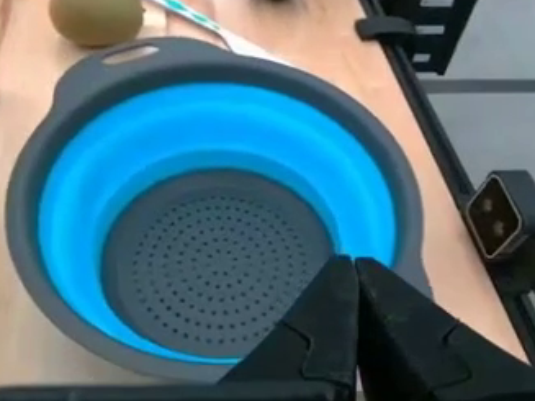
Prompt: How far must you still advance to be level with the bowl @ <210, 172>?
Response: Around 0.242 m

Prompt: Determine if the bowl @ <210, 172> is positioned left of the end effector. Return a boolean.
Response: True

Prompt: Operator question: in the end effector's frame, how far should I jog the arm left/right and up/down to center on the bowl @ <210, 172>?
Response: 0.076 m to the left, then 0.053 m down

